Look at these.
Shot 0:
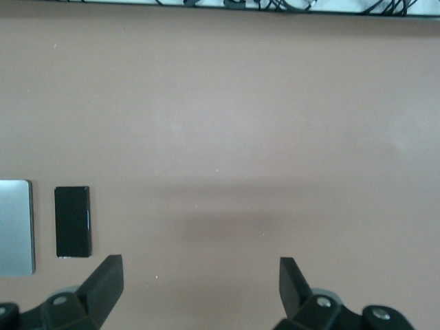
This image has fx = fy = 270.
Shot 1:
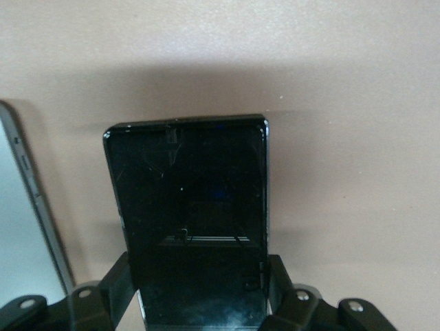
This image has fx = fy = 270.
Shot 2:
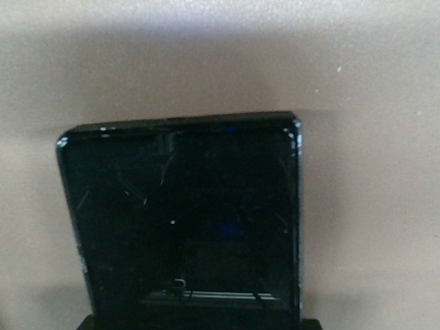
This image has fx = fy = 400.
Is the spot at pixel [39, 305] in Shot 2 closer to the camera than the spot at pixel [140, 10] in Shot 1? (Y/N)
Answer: N
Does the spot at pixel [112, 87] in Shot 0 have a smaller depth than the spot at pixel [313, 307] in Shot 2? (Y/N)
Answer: N
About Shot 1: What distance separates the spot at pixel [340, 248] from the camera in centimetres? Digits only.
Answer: 16.4
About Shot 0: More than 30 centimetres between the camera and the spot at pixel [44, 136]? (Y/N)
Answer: Y
